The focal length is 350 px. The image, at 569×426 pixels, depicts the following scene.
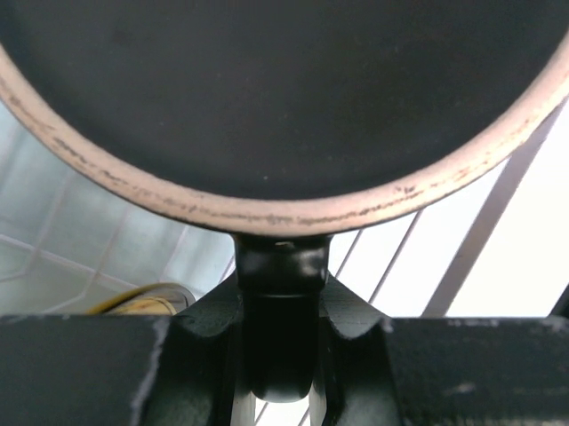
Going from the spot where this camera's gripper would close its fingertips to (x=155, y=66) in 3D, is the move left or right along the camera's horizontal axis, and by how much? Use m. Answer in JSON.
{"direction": "left", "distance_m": 0.024}

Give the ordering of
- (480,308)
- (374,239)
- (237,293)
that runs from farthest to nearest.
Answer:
(480,308) > (374,239) > (237,293)

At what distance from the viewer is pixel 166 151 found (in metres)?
0.06

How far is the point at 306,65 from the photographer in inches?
2.65

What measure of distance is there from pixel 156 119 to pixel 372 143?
0.135 ft

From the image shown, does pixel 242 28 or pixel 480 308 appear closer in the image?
pixel 242 28

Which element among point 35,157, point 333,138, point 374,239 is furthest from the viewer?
point 374,239

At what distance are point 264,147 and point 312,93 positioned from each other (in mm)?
14

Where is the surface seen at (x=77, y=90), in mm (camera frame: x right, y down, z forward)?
(-40, -24, 66)

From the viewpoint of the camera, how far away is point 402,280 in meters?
0.24

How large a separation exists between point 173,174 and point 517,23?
70mm

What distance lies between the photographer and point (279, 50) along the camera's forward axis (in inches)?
2.66

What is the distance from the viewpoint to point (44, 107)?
61mm

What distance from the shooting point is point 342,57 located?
67 millimetres

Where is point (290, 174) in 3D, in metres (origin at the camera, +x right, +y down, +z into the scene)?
(0.000, -0.007, 0.063)

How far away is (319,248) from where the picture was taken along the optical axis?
7.9cm

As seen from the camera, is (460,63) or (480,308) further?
(480,308)

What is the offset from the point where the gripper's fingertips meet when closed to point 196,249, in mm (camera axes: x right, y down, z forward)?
(-53, 3, 57)

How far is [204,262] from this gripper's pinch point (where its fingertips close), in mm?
78

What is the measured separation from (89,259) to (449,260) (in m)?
0.23

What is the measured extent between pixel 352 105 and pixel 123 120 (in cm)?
4.4

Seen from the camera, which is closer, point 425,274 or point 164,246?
point 164,246

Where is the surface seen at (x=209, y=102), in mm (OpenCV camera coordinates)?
(-15, -22, 67)

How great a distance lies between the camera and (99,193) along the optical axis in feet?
0.62

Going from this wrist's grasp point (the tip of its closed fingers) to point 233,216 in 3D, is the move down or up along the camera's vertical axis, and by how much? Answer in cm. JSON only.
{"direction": "up", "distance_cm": 1.7}

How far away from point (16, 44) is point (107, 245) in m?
0.15

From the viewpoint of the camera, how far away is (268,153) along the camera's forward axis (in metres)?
0.06
